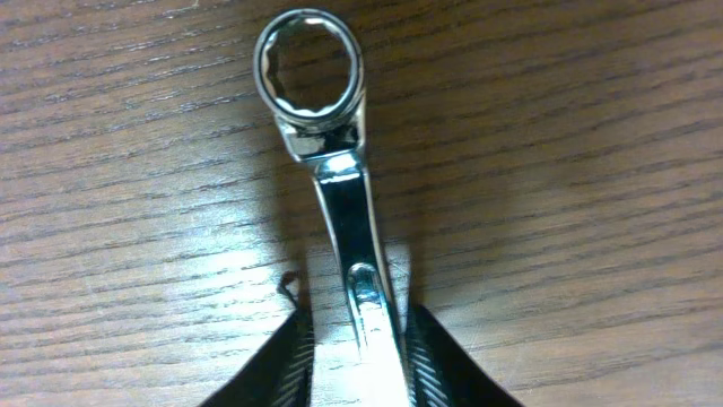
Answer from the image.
What distance separates the surface at (567, 51) from the surface at (719, 156)?
[a] 4.1 centimeters
[b] 11.8 centimeters
[c] 2.4 centimeters
[d] 7.0 centimeters
Answer: a
What distance separates the surface at (127, 390) from the surface at (357, 291)?
[a] 7.8 centimeters
[b] 11.3 centimeters
Answer: a
What distance separates the surface at (608, 357) from the surface at (539, 81)?
[a] 15.5 centimeters
[b] 4.0 centimeters
[c] 7.8 centimeters
Answer: c
What's farther from the viewpoint: the surface at (127, 390) or the surface at (719, 197)?
[a] the surface at (127, 390)
[b] the surface at (719, 197)
Answer: a
